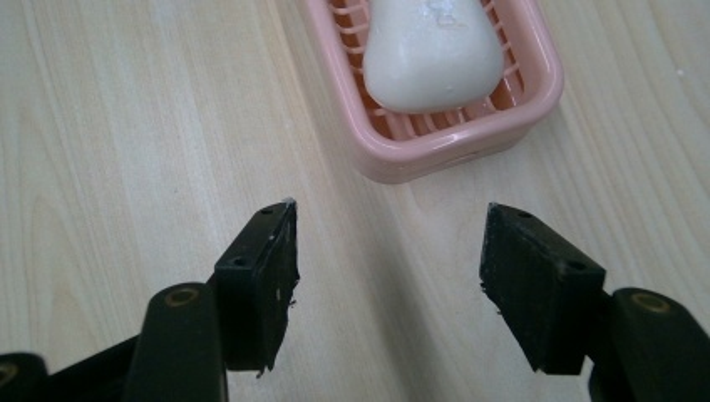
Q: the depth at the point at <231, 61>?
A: 6.8 inches
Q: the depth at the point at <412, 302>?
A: 6.1 inches
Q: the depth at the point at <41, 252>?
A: 6.4 inches
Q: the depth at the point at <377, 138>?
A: 5.2 inches
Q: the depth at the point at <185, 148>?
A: 6.6 inches
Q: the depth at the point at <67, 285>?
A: 6.3 inches
